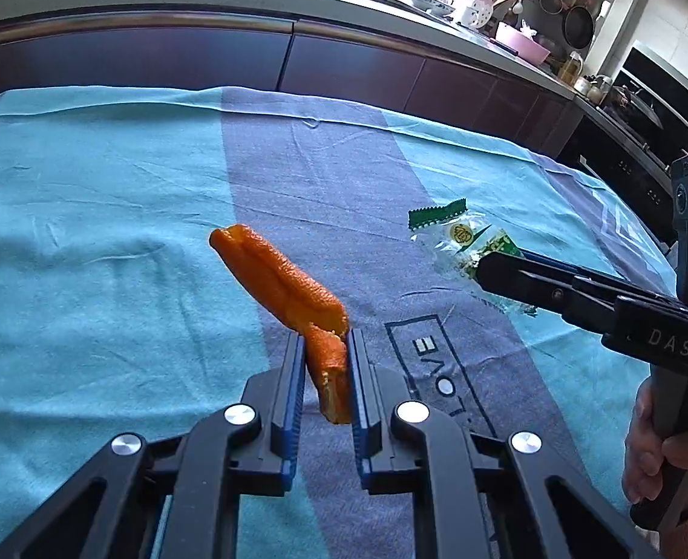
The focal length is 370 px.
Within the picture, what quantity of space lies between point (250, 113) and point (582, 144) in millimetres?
1586

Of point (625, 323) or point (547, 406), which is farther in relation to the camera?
point (547, 406)

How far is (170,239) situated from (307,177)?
11.7 centimetres

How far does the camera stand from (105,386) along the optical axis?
127mm

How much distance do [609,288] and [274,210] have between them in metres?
0.193

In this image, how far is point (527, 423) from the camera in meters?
0.191

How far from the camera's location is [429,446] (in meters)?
0.072

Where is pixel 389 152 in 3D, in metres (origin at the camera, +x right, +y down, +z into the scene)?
(0.043, -0.117, 0.332)

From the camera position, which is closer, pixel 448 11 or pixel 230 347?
pixel 230 347

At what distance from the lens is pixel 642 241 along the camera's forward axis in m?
0.497

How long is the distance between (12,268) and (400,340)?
213 mm

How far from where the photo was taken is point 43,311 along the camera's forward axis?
0.431 feet

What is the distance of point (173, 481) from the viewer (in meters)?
0.066

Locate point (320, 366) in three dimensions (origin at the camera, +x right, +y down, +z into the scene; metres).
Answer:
(-0.007, 0.029, 0.120)

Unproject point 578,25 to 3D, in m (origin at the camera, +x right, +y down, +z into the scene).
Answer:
(1.326, -1.345, 1.383)

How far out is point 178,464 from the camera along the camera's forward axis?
2.74 inches

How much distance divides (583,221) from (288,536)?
18.66 inches

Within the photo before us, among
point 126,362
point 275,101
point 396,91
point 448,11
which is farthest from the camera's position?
point 448,11

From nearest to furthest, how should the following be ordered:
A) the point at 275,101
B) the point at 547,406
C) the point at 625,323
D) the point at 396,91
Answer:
the point at 625,323
the point at 547,406
the point at 275,101
the point at 396,91

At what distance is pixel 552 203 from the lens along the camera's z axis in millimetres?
409

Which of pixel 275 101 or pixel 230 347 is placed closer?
pixel 230 347

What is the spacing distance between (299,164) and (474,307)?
0.539 feet

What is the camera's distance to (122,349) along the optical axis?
140 millimetres
